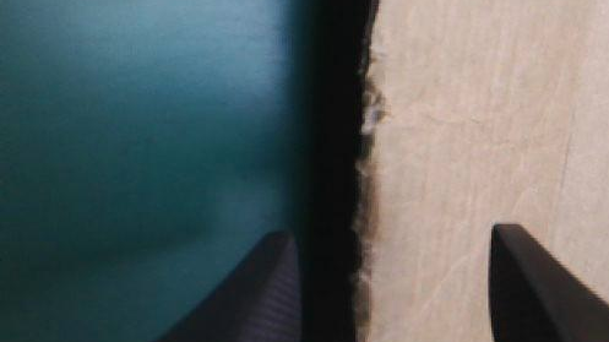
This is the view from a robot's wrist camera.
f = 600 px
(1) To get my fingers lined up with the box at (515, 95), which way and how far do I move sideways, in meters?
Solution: right by 0.036 m
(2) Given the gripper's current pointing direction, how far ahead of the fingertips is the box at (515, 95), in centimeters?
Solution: around 6.3 cm
